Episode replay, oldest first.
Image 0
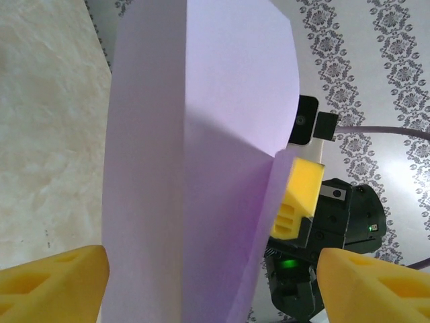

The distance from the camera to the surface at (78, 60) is 19 in.
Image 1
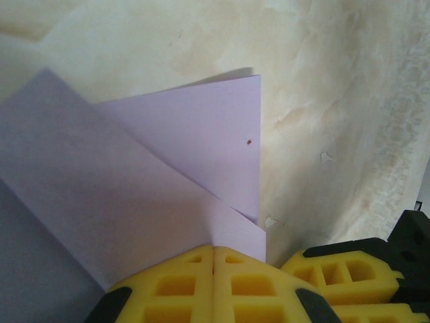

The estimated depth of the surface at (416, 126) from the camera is 12 in.
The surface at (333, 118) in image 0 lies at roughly 9 in from the camera.
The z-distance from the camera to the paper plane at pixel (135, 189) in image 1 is 3 in.
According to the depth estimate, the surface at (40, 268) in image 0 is 3 in from the camera.
